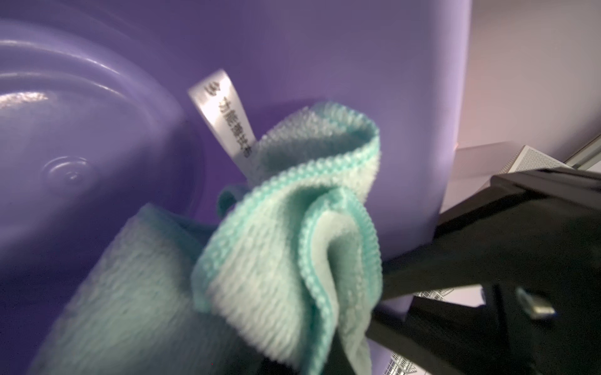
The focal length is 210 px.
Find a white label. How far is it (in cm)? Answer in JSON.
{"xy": [213, 94], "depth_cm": 6.1}
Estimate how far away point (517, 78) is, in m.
0.475
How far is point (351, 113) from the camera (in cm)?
5.6
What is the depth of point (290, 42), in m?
0.059
